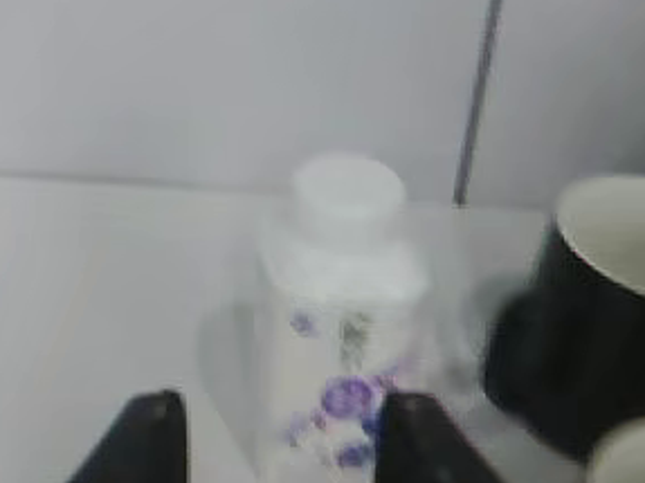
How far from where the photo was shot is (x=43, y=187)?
1.914 ft

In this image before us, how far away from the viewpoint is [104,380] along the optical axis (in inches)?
18.56

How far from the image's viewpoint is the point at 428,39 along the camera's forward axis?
55.3 cm

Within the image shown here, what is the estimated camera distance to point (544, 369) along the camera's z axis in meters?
0.456

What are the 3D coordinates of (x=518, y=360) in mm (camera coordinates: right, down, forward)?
(80, 49, 466)

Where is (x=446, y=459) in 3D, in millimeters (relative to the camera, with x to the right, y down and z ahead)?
(11, 19, 102)

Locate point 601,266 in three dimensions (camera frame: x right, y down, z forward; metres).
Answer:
(0.120, 0.010, 0.487)

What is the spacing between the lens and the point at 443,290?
547mm

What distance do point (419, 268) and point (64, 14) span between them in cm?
24.2

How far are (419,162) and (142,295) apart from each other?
0.170 m

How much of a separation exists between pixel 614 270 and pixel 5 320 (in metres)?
0.270

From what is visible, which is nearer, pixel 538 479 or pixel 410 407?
pixel 410 407

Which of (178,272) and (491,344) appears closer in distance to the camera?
(491,344)

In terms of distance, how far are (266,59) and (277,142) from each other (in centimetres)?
4.9

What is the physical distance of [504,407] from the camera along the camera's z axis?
450 millimetres

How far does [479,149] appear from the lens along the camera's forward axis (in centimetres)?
59.1

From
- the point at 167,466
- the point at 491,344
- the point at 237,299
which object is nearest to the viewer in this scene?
the point at 167,466

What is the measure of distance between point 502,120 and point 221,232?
15.8cm

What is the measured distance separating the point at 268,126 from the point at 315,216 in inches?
7.92

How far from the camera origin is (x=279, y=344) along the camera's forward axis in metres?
0.396

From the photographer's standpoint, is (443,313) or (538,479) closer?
(538,479)

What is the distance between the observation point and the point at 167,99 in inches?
22.16

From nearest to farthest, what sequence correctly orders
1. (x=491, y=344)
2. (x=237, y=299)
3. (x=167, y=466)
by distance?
1. (x=167, y=466)
2. (x=491, y=344)
3. (x=237, y=299)
